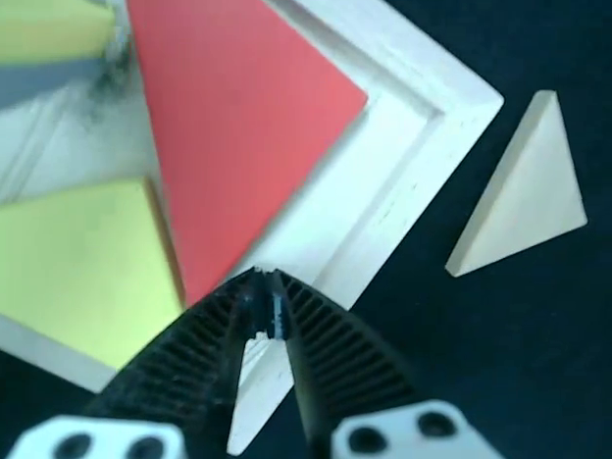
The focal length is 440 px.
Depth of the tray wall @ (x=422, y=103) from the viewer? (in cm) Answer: 10.9 centimeters
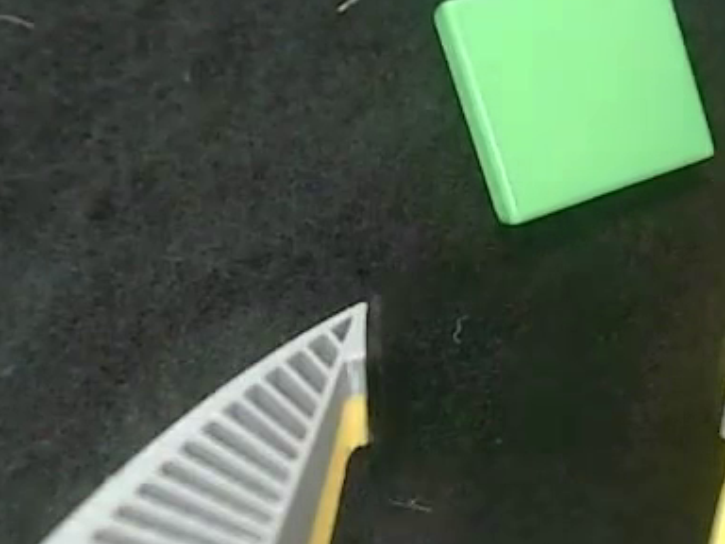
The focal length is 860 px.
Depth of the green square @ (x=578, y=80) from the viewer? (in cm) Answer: 12.7 centimeters
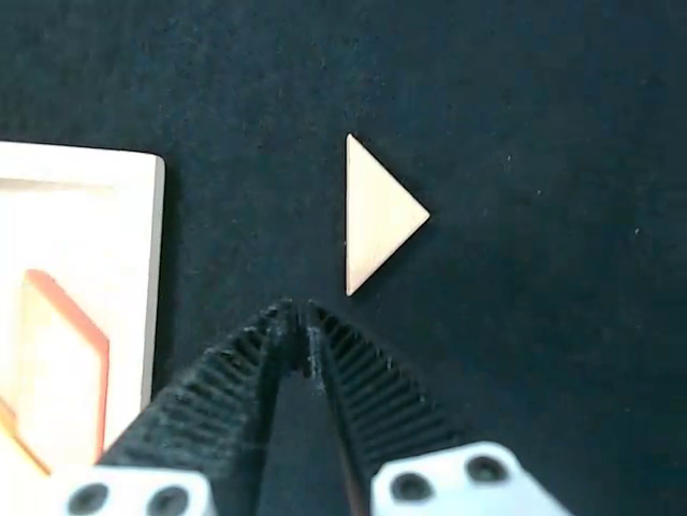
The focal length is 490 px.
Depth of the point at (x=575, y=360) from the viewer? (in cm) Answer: 16.1 centimeters
